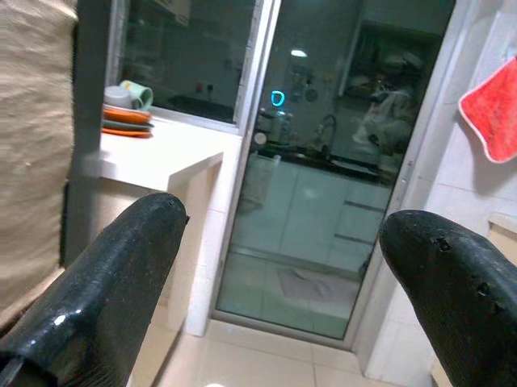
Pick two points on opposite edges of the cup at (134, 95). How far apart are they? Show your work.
Real size ≈ 5.9 cm
Edge pixels: (132, 103), (139, 84)
Size in the image = √((139 − 132)² + (103 − 84)²) = 20 px
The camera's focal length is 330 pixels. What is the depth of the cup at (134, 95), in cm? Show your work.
Distance = focal length × real size ÷ size in the image = 330 × 5.9 ÷ 20 = 97.4 cm
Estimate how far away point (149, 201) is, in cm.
9.0
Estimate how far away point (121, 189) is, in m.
0.62
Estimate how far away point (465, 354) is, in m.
0.07
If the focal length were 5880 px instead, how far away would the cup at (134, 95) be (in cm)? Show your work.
Distance = focal length × real size ÷ size in the image = 5880 × 5.9 ÷ 20 = 1734.6 cm
